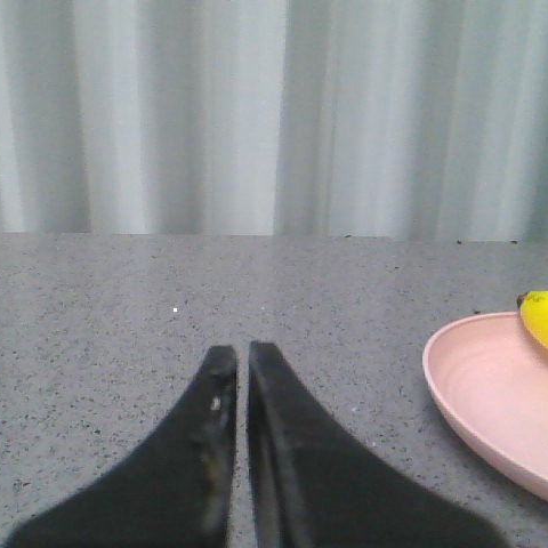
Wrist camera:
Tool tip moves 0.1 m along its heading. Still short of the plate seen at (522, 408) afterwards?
yep
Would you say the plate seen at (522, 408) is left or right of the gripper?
right
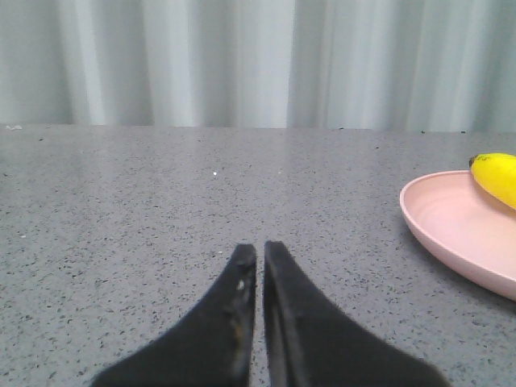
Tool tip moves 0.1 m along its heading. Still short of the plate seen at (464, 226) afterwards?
yep
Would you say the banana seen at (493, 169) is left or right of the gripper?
right
